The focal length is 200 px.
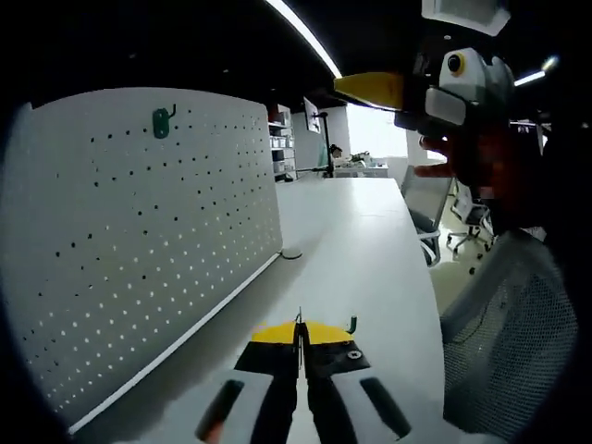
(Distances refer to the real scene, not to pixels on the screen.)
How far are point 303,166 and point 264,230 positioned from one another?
560.4 cm

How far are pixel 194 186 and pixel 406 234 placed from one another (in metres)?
0.557

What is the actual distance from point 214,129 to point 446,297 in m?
1.785

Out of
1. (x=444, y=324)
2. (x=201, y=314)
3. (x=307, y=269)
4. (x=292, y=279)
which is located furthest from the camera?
(x=307, y=269)

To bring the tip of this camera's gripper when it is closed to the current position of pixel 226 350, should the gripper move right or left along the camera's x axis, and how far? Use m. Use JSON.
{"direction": "left", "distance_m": 0.102}

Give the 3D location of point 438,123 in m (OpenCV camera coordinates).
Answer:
(0.106, -0.080, 0.103)

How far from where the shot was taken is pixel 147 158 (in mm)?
181

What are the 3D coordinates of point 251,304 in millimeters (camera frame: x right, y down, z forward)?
(-86, 136, 330)

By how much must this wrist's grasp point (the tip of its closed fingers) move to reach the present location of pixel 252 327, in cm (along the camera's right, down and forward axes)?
(-6.9, 10.4, 15.1)

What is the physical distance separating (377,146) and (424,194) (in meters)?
4.772

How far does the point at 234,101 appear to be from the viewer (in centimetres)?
30.2

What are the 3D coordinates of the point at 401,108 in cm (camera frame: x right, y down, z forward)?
(7.1, -8.2, 10.1)

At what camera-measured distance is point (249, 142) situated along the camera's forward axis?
36.1cm

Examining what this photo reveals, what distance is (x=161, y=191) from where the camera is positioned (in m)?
0.210

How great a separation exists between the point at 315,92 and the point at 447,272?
5.244m

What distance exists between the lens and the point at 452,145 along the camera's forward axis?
0.481 feet

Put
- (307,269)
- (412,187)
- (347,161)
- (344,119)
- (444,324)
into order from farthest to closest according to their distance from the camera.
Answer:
(344,119) > (347,161) > (412,187) > (307,269) > (444,324)

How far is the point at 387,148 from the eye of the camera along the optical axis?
4.932 m

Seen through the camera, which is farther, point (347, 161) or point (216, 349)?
point (347, 161)

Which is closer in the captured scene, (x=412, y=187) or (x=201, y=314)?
(x=201, y=314)

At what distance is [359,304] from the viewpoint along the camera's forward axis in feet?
0.986

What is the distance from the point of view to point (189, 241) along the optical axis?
0.850ft

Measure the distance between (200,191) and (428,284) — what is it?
0.437m

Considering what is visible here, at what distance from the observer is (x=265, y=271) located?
0.433 meters

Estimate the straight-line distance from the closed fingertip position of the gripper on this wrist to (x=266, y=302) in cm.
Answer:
22.9

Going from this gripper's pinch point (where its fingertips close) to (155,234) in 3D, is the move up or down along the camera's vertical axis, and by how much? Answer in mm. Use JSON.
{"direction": "up", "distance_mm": 44}
